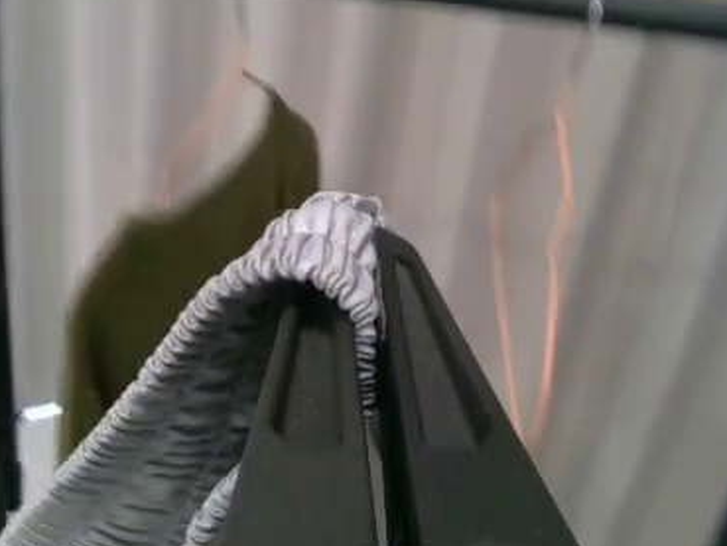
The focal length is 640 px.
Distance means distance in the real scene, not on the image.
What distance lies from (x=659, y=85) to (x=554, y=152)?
0.176 m

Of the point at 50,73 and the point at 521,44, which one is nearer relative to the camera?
the point at 521,44

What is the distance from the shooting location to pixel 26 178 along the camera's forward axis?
1.438 meters

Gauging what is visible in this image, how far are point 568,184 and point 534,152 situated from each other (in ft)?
0.246

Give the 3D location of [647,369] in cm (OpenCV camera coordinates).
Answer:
(47.4, 16.2, 112.8)

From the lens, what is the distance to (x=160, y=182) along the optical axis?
1331 mm

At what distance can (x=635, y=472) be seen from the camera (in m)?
1.178

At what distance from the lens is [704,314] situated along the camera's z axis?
1079mm

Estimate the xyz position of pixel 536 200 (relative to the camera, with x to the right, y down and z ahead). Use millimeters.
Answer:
(288, -123, 1107)

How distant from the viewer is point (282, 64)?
1.169m

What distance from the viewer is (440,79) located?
3.600ft

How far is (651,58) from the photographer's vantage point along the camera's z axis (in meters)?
1.006

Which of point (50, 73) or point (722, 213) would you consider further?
point (50, 73)

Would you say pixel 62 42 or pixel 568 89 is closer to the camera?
pixel 568 89

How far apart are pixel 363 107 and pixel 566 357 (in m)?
0.570

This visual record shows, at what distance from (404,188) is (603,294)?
1.254 ft

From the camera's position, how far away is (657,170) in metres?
1.043

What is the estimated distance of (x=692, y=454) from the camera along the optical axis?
1.146 meters

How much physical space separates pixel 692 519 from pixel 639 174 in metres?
0.615

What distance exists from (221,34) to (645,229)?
823mm

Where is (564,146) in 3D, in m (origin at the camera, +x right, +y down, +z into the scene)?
(0.322, -0.205, 1.070)
